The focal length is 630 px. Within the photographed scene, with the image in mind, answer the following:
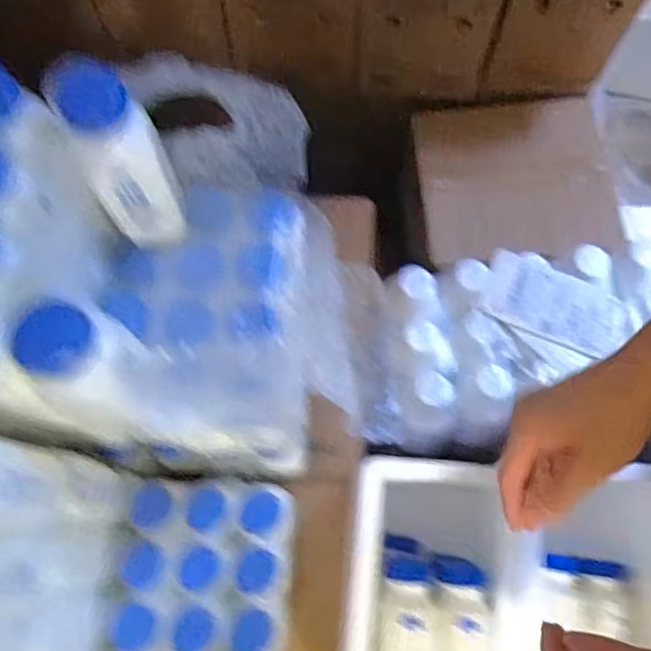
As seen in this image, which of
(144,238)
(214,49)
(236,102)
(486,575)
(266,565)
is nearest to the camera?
(236,102)

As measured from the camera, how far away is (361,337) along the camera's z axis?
63.8cm

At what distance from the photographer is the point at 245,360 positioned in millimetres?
489

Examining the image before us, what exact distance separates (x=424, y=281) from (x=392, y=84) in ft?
1.003

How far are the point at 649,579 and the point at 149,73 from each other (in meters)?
0.605

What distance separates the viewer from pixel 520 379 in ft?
2.271

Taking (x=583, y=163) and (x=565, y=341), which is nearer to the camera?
(x=565, y=341)

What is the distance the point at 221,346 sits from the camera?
48.4 centimetres

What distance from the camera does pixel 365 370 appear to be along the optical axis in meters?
0.621

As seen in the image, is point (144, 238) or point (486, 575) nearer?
point (144, 238)

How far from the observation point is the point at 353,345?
60.9cm

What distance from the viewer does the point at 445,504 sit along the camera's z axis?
74.6 centimetres

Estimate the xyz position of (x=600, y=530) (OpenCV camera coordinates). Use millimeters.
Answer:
(282, 210, 650)

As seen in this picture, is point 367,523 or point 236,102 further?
point 367,523

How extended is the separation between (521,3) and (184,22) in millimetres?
409

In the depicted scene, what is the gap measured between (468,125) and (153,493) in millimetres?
624

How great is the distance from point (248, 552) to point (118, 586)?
4.43 inches

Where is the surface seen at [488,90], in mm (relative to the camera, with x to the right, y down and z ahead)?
(226, -325, 874)

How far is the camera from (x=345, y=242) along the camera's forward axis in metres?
0.832

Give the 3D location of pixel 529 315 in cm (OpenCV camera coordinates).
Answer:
(23.1, -1.2, 71.6)

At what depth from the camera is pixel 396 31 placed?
2.590ft

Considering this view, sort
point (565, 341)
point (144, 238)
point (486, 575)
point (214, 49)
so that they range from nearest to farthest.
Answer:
point (144, 238) < point (486, 575) < point (565, 341) < point (214, 49)

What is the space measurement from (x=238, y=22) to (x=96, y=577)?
0.651 meters
